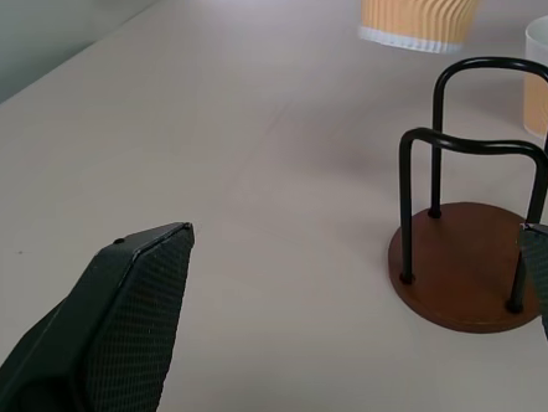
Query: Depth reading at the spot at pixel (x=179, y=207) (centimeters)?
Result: Around 40.0 cm.
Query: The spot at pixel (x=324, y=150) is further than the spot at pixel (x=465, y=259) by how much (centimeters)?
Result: The spot at pixel (x=324, y=150) sits 12.8 cm further back.
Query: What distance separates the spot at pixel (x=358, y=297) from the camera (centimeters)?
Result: Estimated at 29.9 cm.
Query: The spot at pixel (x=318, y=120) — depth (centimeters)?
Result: 46.0 cm from the camera.
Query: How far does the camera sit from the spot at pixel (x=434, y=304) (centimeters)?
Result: The spot at pixel (x=434, y=304) sits about 27.2 cm away.
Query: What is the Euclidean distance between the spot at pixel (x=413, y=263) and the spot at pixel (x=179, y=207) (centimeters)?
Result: Around 19.5 cm, point to point.
